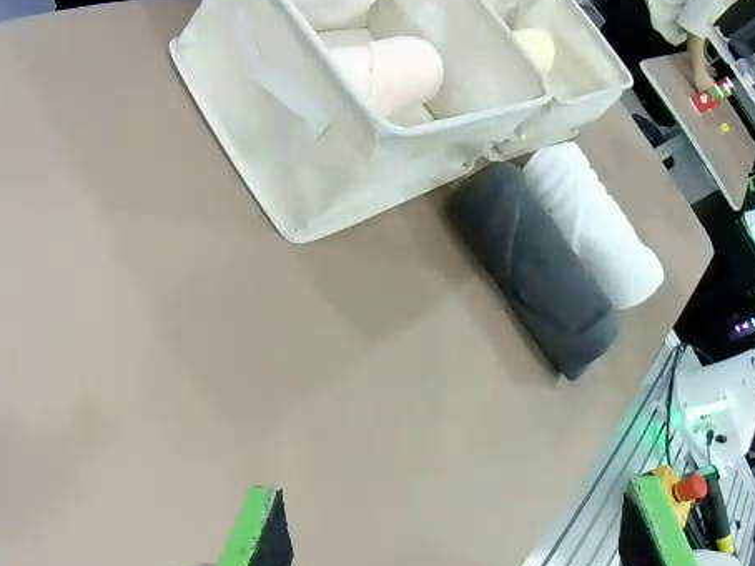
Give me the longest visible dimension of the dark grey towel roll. Approx. 20.5 cm
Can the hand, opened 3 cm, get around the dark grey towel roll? No
